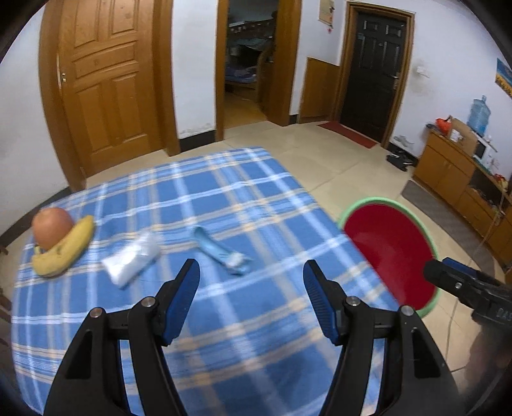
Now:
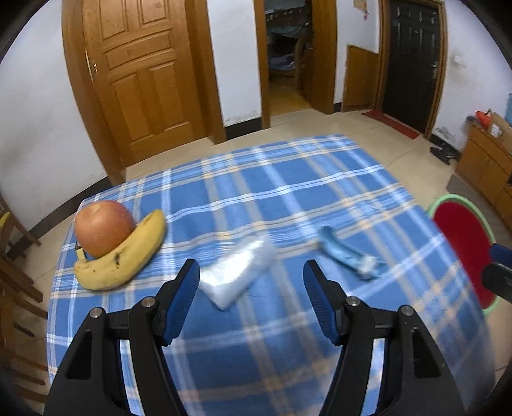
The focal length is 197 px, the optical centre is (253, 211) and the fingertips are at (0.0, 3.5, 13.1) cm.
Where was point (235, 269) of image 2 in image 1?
[127, 258]
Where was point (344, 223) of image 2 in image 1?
[227, 226]
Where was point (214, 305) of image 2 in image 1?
[114, 285]
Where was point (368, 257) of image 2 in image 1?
[236, 254]
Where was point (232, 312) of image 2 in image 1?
[127, 291]
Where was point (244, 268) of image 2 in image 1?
[133, 257]
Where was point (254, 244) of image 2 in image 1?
[141, 239]
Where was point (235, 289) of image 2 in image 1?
[128, 274]
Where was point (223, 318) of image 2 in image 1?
[121, 296]
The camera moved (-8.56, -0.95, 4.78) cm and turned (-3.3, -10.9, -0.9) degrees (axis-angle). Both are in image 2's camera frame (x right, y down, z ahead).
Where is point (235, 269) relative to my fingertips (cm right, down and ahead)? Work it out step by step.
Same point in image 1: (127, 258)
Lens distortion: too large to triangulate
Depth by eye: about 15.2 cm
Right of the camera: about -1.5 cm
Down from the camera: about 4.6 cm
Offset = (right, down, depth) - fingertips = (-1.5, 4.6, 15.2) - (0.0, 3.5, 13.1) = (-1.5, 1.1, 2.1) cm
Between the fingers? no
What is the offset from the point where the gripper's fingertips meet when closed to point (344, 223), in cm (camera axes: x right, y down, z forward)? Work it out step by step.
Same point in image 1: (227, 226)
Lens distortion: too large to triangulate
Depth by eye: about 20.4 cm
Right of the camera: about 10.1 cm
Down from the camera: about 1.3 cm
Offset = (right, down, depth) - fingertips = (10.1, 1.3, 20.4) - (0.0, 3.5, 13.1) = (10.1, -2.2, 7.3) cm
Between the fingers? no
